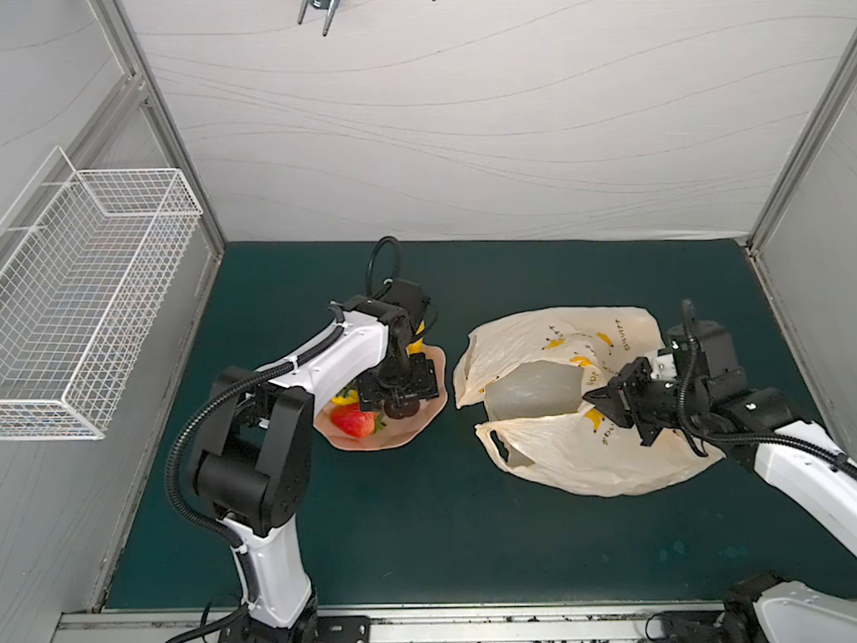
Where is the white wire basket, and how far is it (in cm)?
(45, 331), 70.0 cm
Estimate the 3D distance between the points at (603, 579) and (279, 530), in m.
0.511
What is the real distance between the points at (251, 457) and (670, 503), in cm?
65.7
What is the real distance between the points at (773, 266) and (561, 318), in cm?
58.5
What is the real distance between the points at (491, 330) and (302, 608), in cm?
49.2
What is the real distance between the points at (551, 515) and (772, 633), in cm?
34.0
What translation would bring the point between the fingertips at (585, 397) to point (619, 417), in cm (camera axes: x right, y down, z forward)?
2.9, 1.1, -7.7
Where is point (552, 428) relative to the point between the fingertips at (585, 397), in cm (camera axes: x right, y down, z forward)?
-5.7, 3.1, -5.8
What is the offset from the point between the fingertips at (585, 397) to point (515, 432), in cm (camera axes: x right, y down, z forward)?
-10.5, 3.6, -6.0
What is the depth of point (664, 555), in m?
0.832
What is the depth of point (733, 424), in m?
0.586
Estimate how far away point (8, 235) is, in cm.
69.3
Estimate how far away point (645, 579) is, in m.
0.809
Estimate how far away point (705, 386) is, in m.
0.630
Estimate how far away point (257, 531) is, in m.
0.508
